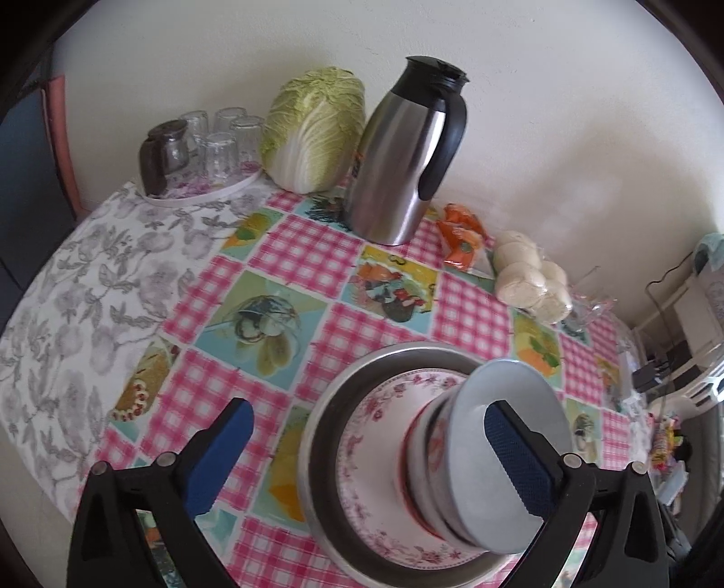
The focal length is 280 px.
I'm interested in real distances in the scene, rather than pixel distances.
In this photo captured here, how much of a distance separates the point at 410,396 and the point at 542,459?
0.187m

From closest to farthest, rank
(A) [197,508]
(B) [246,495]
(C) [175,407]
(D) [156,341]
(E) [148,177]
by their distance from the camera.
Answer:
(A) [197,508] < (B) [246,495] < (C) [175,407] < (D) [156,341] < (E) [148,177]

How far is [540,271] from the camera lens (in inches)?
15.36

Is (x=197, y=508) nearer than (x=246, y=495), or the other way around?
(x=197, y=508)

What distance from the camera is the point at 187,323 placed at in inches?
10.35

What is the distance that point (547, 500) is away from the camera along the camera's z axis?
5.5cm

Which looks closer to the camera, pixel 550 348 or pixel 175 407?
pixel 175 407

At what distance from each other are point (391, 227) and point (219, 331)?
26.9 centimetres

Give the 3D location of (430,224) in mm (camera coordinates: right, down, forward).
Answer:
(114, -169, 471)

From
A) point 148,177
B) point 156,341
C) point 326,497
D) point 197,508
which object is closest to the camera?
point 197,508

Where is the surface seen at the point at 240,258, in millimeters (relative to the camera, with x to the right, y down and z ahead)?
(-162, -76, 324)

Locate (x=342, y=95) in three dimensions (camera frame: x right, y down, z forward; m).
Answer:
(-0.031, -0.288, 0.272)

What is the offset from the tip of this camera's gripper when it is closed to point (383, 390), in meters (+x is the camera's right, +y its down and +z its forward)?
(0.015, 0.026, 0.100)

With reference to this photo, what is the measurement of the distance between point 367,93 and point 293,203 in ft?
0.828

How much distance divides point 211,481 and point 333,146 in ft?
1.307

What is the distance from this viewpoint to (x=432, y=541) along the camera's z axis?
0.572 ft

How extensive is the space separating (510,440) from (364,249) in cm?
34.4

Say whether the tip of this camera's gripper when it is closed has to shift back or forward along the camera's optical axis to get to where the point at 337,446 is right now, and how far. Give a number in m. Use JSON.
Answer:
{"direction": "forward", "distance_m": 0.061}

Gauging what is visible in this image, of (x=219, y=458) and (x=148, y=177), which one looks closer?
(x=219, y=458)

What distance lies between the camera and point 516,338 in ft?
1.222

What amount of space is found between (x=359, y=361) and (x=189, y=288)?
0.226m

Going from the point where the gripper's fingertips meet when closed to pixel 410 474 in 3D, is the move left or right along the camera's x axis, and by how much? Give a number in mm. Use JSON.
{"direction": "right", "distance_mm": 26}

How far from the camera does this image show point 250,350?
26.9 centimetres

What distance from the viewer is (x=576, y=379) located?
0.365m

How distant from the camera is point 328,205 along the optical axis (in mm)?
430

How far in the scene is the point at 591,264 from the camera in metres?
0.508

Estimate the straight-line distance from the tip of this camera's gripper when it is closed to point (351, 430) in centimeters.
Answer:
9.0
